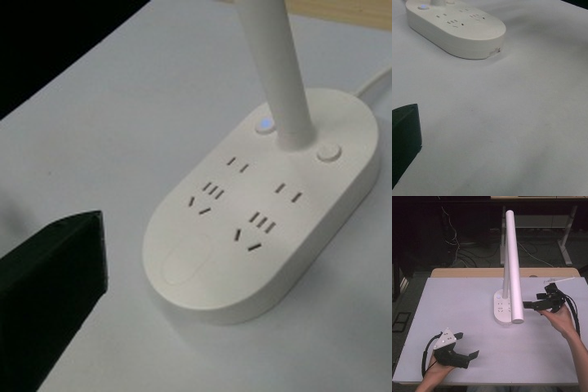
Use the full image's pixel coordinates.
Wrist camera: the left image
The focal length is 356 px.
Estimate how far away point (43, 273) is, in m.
0.07
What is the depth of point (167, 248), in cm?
21.6
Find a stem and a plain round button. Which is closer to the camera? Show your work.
Stem: pixel (276, 66), depth ≈ 18.0 cm
Plain round button: pixel (330, 152), depth ≈ 21.5 cm
Compare the depths: 18.0 < 21.5
Answer: stem
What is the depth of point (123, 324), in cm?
23.3
